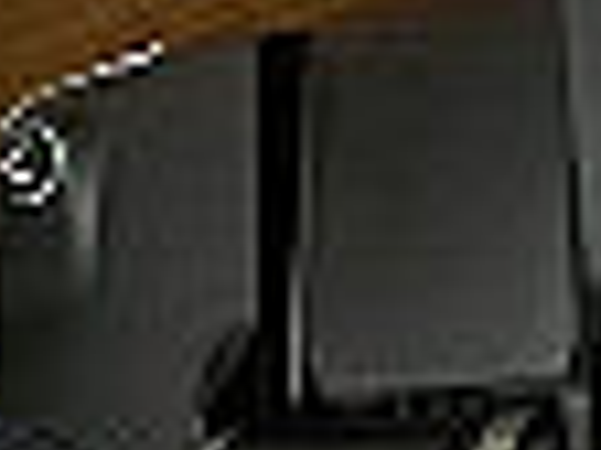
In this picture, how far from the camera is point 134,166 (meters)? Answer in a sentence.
Point 134,166 has a depth from the camera of 0.634 m.

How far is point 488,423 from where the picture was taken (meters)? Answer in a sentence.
The distance between the camera and point 488,423 comes out to 0.390 m.

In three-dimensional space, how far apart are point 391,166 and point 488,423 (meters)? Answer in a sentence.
Point 391,166 and point 488,423 are 0.213 m apart.

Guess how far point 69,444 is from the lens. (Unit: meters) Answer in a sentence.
As far as I can tell, point 69,444 is 0.586 m from the camera.

